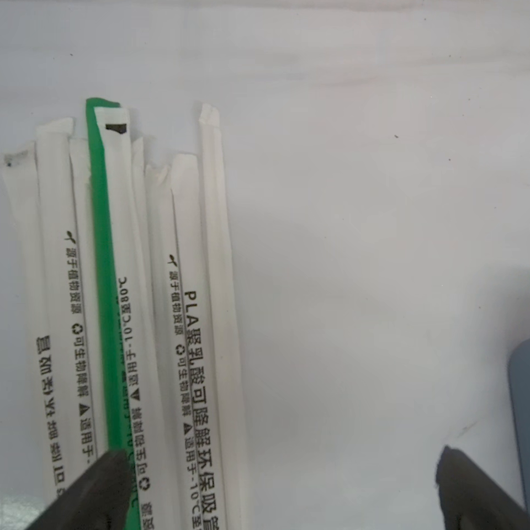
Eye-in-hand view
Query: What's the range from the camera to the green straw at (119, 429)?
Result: approx. 0.144m
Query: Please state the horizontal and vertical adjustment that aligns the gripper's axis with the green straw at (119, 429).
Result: left: 0.065m; down: 0.031m
